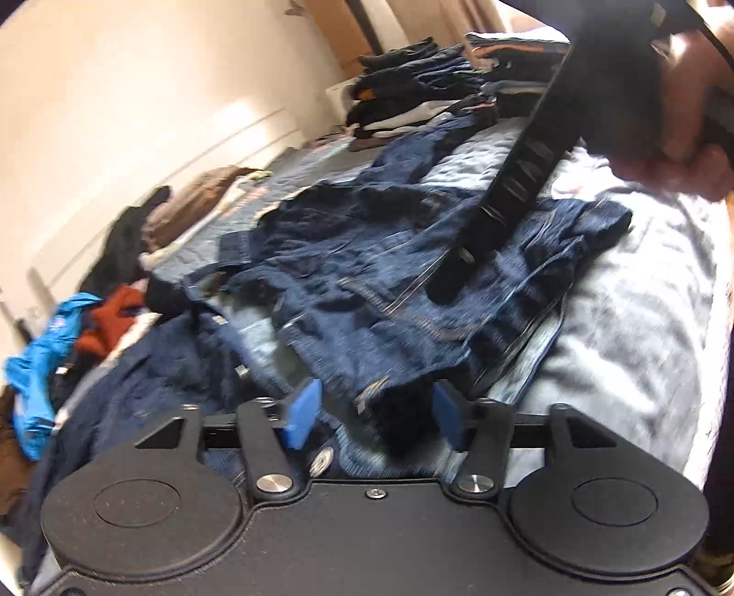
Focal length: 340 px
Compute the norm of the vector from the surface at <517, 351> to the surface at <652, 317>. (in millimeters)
90 mm.
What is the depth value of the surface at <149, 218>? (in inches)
45.4 in.
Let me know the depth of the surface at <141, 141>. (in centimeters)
133.9 cm.
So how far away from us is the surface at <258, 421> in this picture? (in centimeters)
8.8 cm.
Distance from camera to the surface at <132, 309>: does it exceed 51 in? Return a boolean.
False
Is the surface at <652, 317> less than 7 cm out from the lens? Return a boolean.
False
